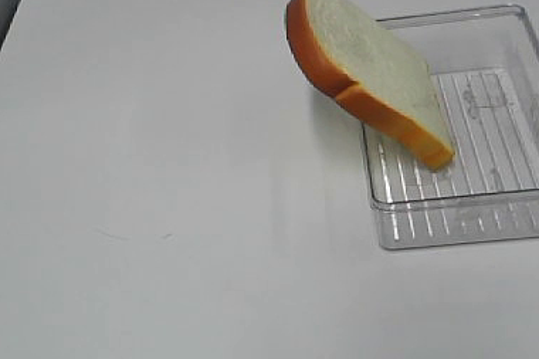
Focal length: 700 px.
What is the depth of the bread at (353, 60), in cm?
47.8
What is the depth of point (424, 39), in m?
0.535
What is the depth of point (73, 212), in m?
0.494
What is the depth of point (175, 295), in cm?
43.9
